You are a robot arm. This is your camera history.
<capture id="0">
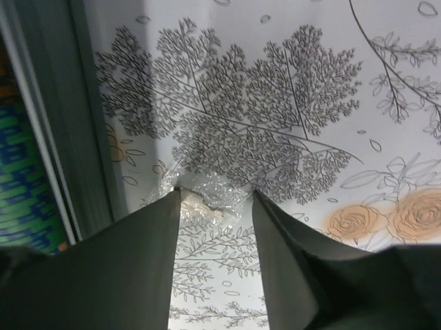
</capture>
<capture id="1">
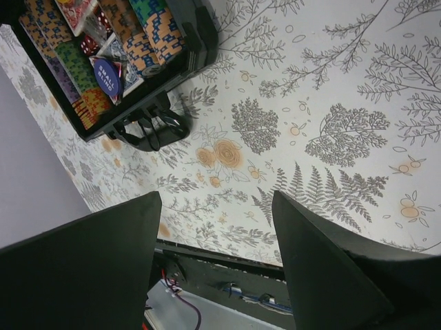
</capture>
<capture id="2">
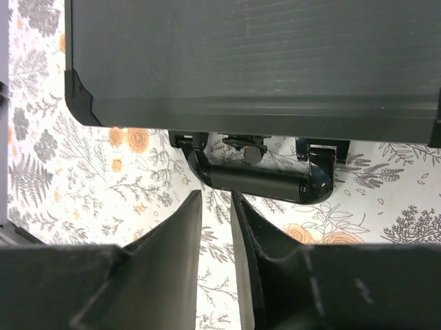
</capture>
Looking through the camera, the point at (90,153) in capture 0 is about 11.2 cm away.
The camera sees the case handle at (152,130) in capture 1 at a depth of 37.3 cm.
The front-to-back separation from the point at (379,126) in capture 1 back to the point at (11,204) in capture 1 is 48.5 cm.
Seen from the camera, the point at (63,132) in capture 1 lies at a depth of 63.0 cm.
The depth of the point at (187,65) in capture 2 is 17.2 cm.
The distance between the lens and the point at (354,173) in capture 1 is 24.6 cm.
